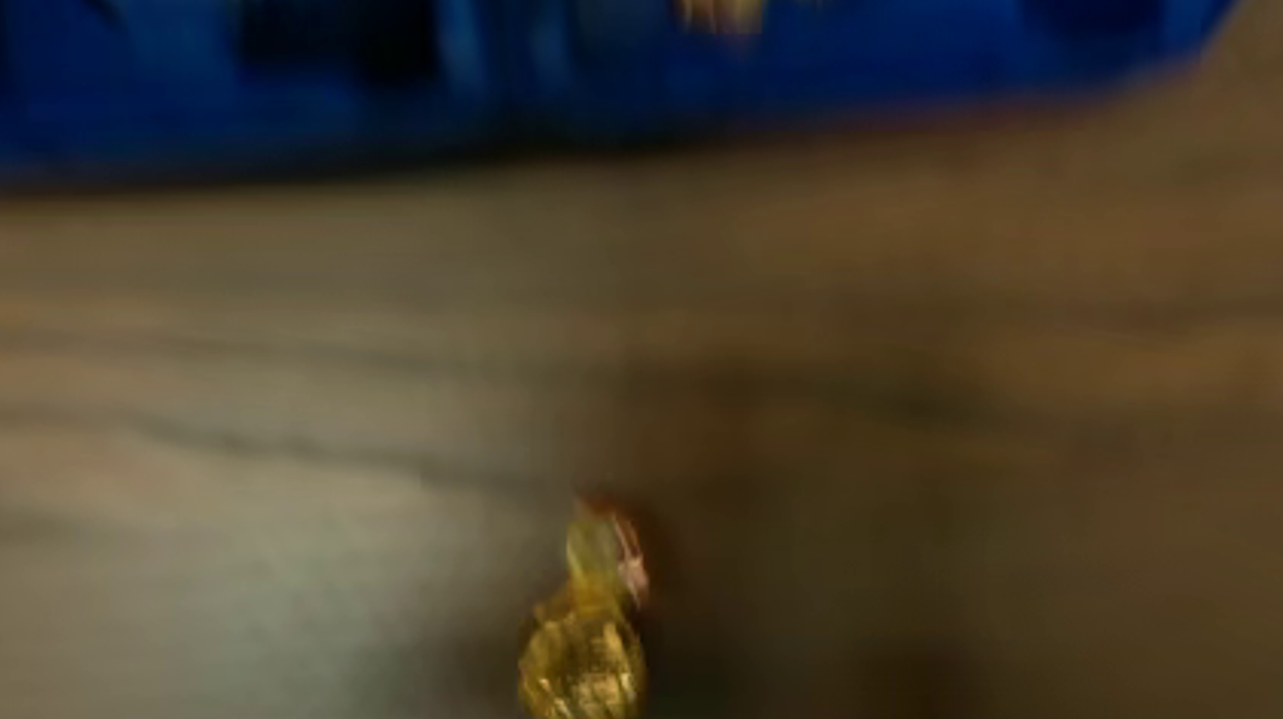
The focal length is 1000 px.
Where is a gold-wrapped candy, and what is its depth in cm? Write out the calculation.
Location: (586, 677)
Endpoints: (523, 659), (644, 674)
Size in pixels = √((644 - 523)² + (674 - 659)²) = 122 px
Actual size ≈ 2.0 cm
Distance from the camera = focal length · actual size / size in pixels = 1000 · 2.0 / 122 = 16.4 cm
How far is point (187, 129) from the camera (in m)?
0.15
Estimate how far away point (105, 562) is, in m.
0.18
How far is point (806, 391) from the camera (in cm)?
18.0
